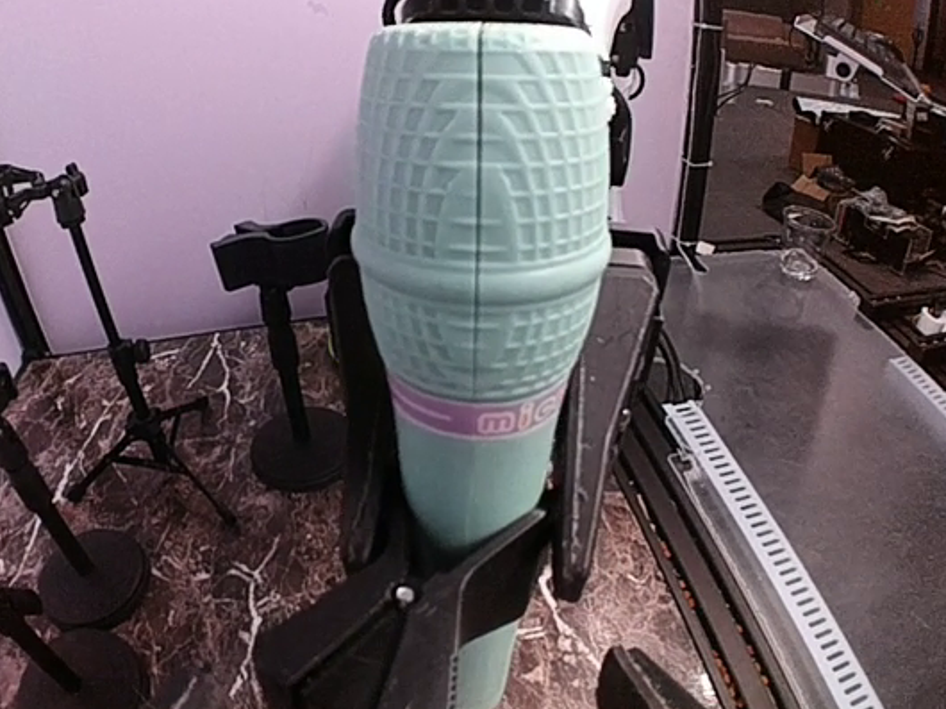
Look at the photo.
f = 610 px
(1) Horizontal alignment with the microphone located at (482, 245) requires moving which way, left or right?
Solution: The microphone located at (482, 245)? right.
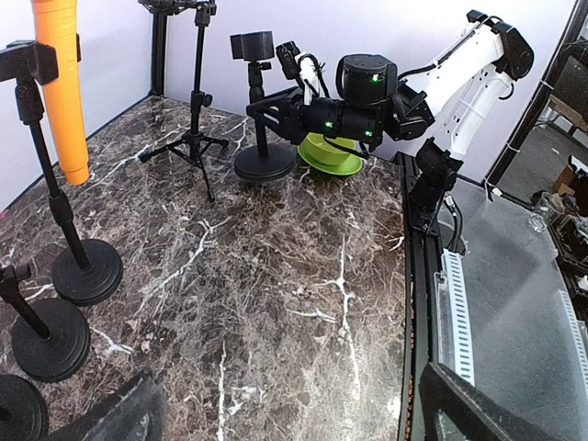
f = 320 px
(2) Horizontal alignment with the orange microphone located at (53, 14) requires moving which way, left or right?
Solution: The orange microphone located at (53, 14)? left.
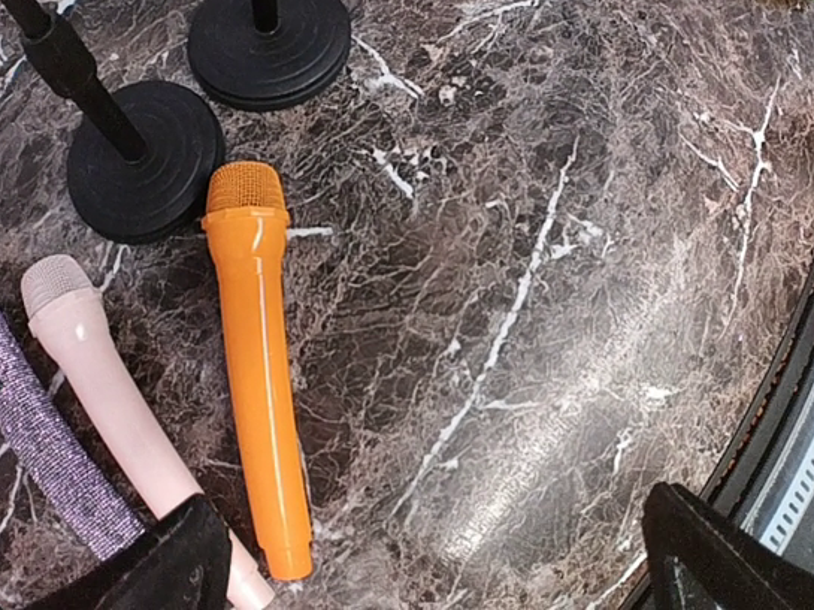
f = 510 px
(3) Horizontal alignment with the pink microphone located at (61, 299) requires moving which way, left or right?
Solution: The pink microphone located at (61, 299)? left.
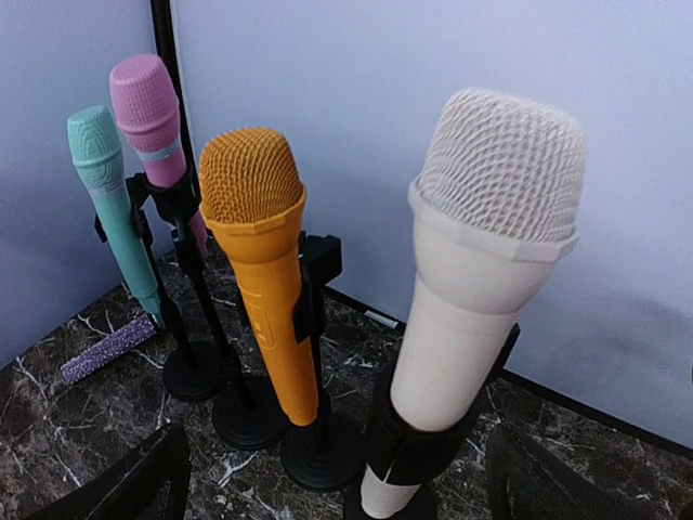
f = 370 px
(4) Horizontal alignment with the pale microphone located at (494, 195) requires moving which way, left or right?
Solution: The pale microphone located at (494, 195)? right.
